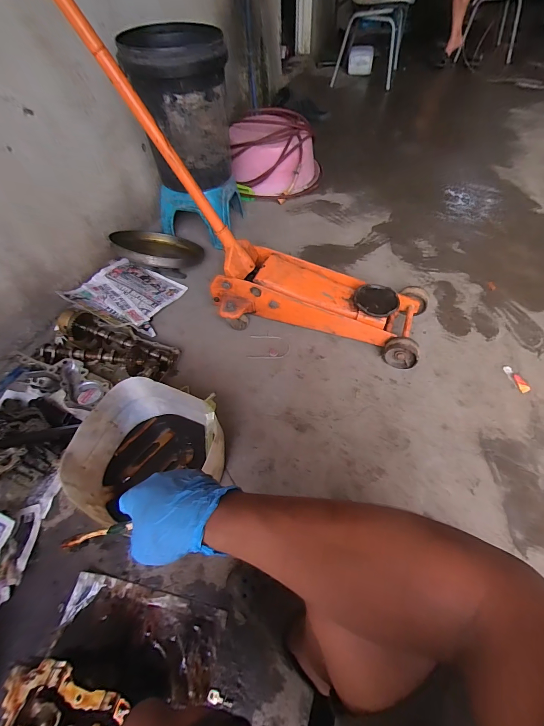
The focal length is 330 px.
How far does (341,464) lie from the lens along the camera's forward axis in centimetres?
79.9

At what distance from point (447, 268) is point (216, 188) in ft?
2.92

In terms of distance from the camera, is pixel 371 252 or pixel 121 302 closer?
pixel 121 302

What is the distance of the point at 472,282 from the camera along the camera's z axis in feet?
3.78

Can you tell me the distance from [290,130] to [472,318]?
1.12 m

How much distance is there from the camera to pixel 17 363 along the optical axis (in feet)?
2.98

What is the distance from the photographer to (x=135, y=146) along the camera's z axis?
116.1 cm

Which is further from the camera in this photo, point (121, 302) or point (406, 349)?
point (121, 302)

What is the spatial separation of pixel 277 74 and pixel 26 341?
2.14m

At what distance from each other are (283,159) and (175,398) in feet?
3.89

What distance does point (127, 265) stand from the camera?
3.892 ft

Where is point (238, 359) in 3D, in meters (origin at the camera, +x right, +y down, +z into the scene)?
(-0.100, -0.012, 0.978)

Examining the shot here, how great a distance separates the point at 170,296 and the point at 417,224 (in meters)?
1.05

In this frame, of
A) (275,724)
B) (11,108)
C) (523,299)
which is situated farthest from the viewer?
(523,299)

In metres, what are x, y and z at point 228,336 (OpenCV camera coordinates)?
(-0.138, -0.084, 1.031)

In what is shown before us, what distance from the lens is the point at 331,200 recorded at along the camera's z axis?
1488 mm

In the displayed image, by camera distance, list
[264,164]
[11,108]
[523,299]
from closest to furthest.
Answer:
[11,108] < [523,299] < [264,164]

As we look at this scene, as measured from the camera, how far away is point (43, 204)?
923mm

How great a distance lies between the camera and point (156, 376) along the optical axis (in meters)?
0.94

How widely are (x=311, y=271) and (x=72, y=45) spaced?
2.885 feet

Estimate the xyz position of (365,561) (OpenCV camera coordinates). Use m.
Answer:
(0.062, 0.132, 0.218)

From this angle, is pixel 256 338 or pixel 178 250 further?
pixel 178 250

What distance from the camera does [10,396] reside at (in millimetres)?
903
